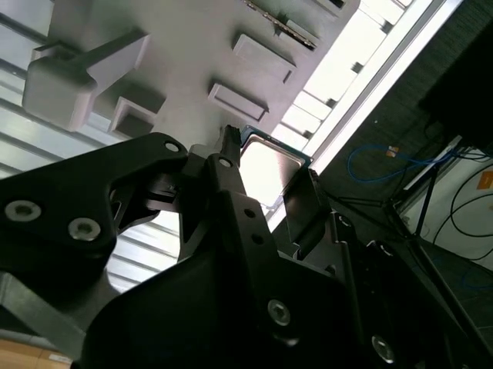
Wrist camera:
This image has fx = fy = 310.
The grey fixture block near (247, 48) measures 1.7 cm across.
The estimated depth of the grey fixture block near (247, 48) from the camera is 25.8 cm.
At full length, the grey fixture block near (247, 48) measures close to 5.5 cm.
